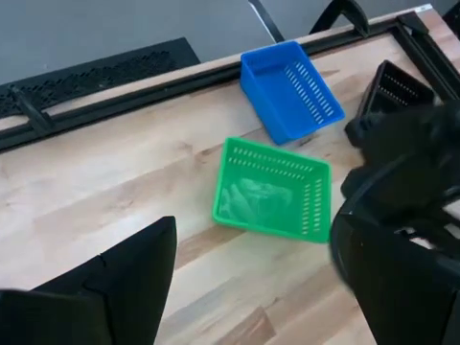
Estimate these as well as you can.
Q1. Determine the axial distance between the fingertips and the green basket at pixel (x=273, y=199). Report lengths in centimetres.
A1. Approximately 32.2 centimetres

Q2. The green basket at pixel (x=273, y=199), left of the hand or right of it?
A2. Right

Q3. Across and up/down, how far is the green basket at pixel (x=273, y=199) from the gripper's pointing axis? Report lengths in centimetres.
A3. Right: 5.5 centimetres, down: 13.4 centimetres

